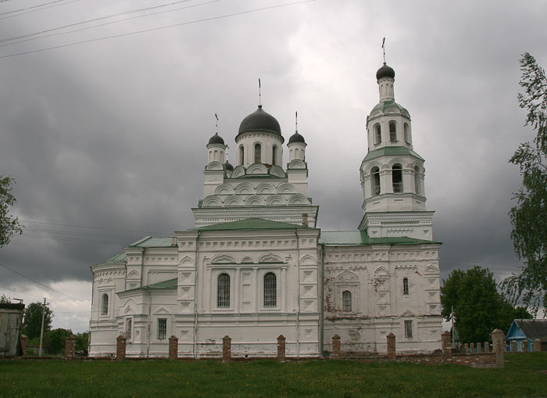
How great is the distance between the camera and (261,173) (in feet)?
103

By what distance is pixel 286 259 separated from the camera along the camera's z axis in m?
24.5

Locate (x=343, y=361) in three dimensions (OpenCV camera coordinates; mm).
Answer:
(2619, 6087, 18938)

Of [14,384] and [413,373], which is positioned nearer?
[14,384]

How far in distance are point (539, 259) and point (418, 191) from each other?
14784 mm

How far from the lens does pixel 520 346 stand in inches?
1543

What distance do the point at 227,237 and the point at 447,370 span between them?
12.1 m

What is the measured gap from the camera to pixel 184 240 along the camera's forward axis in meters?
25.1

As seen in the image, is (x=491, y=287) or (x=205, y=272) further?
(x=491, y=287)

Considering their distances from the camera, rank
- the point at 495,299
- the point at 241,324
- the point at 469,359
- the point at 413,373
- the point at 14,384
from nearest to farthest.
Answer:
the point at 14,384, the point at 413,373, the point at 469,359, the point at 241,324, the point at 495,299

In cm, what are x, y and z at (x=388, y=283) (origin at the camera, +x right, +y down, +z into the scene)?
(623, 456, 2733)

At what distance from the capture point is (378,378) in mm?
13984

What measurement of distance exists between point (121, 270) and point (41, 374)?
16620 millimetres

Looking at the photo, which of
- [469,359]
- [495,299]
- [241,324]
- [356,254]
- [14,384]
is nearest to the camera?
[14,384]

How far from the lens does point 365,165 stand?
3030cm

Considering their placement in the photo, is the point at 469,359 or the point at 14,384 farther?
the point at 469,359

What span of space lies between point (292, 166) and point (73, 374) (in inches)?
770

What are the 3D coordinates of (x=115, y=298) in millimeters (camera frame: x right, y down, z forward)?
(-9295, 5830, 29703)

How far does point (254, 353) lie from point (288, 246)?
206 inches

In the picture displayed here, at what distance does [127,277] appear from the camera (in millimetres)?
28859

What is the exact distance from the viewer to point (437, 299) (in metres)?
26.8

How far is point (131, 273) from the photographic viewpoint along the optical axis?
29.0 metres

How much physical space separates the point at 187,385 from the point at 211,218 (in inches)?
702
